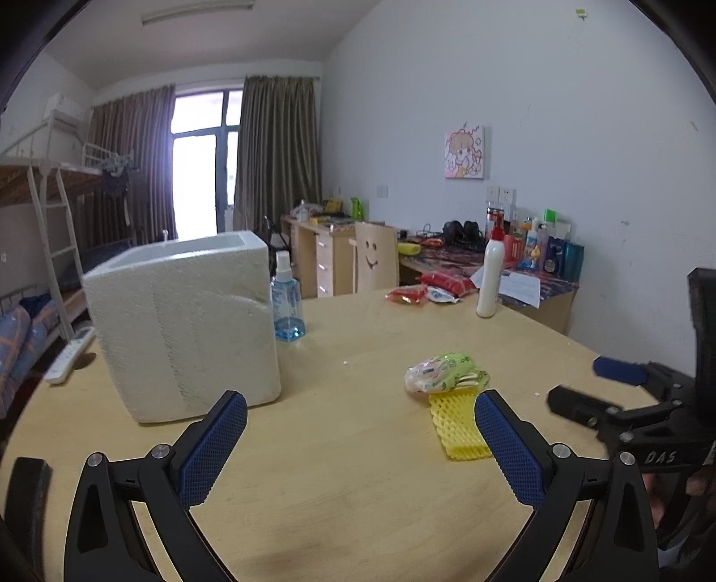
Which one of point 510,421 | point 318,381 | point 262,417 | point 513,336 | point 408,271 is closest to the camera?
point 510,421

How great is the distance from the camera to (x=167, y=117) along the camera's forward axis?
215.5 centimetres

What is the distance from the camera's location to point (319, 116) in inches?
119.85

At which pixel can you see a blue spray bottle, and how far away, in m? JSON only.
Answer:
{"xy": [287, 309], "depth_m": 0.382}

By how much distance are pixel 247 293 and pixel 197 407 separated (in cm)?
13.0

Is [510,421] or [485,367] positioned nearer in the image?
[510,421]

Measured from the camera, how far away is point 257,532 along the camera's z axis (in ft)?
0.45

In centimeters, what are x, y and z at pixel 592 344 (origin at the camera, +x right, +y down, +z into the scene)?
(92.3, 13.2, 80.2)

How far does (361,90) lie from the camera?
2023 millimetres

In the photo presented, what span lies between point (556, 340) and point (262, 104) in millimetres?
3873

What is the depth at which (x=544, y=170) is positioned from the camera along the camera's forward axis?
85.9 centimetres

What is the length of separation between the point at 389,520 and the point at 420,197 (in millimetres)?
1789

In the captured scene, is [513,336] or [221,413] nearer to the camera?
[221,413]

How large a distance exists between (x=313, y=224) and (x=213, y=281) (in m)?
2.10

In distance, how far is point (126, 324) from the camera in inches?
6.68

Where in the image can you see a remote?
(70, 354)

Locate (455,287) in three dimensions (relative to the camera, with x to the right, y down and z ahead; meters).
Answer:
(0.210, -0.053, 0.581)

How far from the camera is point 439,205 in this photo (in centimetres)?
151.5

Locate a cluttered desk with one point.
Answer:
(528,269)

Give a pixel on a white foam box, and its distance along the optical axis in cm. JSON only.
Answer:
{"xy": [184, 323], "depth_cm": 19.7}

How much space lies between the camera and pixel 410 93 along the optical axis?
1469mm
